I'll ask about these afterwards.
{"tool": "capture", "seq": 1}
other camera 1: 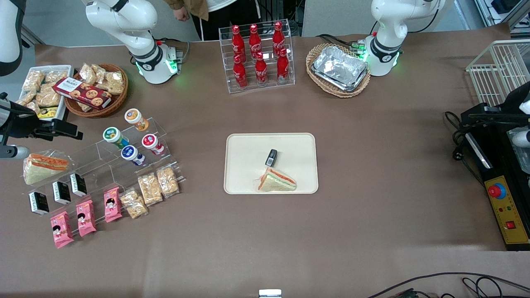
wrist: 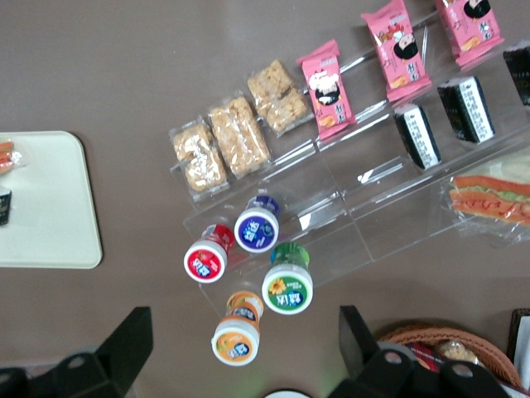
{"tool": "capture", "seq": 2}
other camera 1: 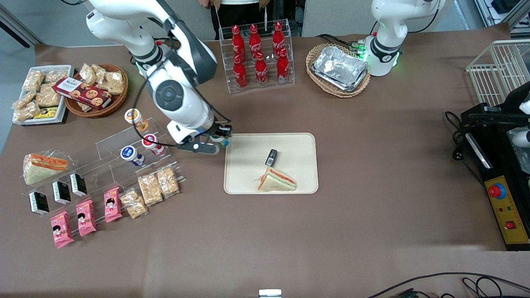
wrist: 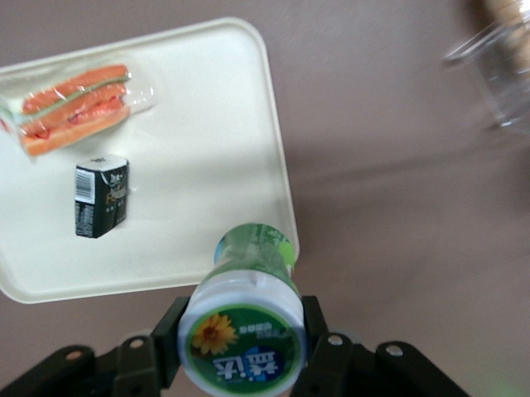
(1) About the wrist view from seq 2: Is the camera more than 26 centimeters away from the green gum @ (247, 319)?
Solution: No.
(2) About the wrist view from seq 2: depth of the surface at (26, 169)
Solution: Roughly 35.4 centimeters.
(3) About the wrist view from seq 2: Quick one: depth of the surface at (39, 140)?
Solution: Its depth is about 24.6 centimeters.
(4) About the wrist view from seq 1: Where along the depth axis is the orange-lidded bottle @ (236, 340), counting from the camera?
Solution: The orange-lidded bottle @ (236, 340) sits about 36.8 centimeters away.
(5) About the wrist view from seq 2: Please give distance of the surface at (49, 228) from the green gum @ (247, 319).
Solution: It's about 35.9 centimeters.
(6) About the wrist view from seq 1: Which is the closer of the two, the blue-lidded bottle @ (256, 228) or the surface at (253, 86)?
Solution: The blue-lidded bottle @ (256, 228), by the look of it.
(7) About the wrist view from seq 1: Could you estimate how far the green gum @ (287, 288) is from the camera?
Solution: About 34.4 centimeters.
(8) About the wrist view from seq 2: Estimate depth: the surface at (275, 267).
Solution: I'd estimate 14.7 centimeters.
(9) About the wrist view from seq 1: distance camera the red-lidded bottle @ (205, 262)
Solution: Estimated at 41.4 centimeters.
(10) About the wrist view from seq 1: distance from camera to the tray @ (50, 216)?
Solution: 61.2 centimeters, roughly.
